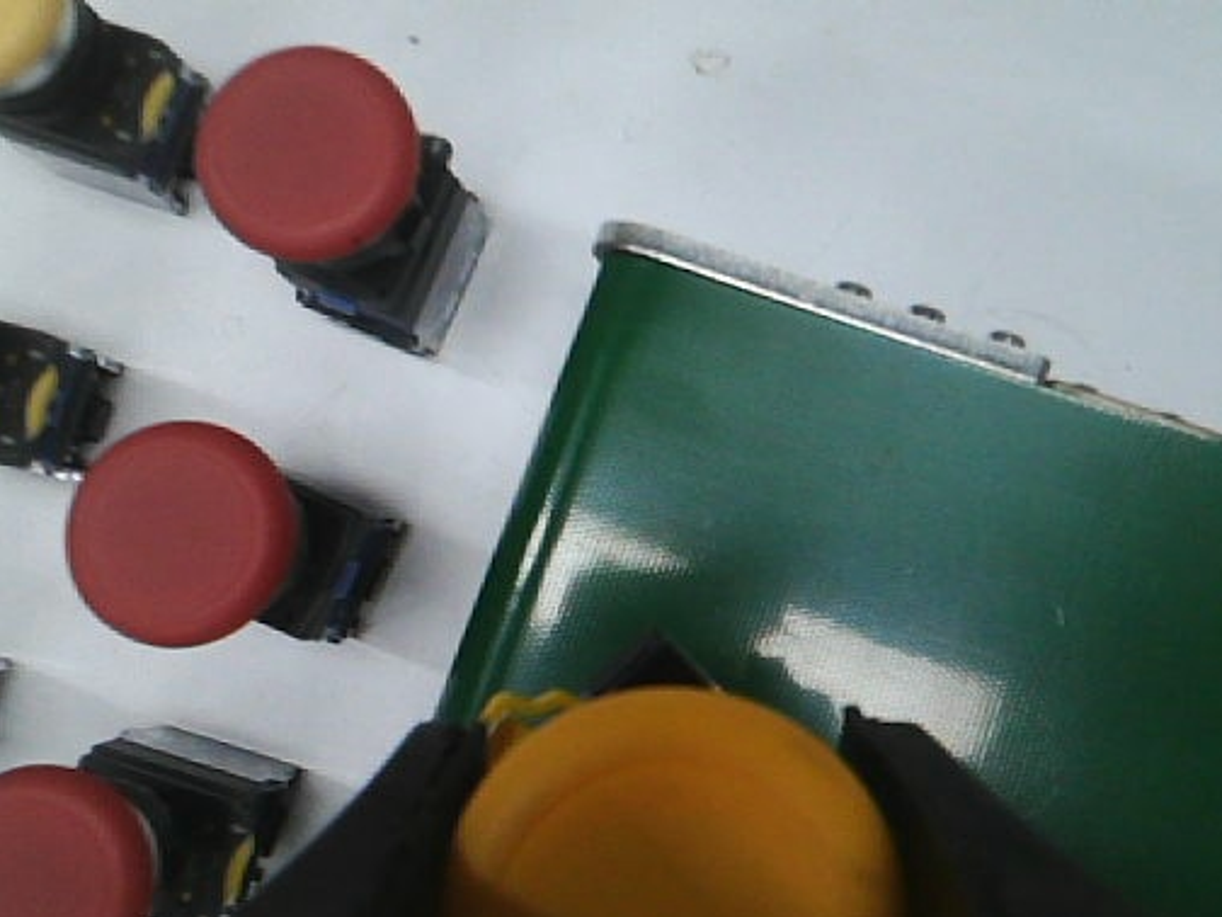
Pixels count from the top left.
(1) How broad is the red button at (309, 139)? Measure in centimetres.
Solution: 3.7 centimetres
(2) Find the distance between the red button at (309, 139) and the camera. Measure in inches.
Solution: 8.0 inches
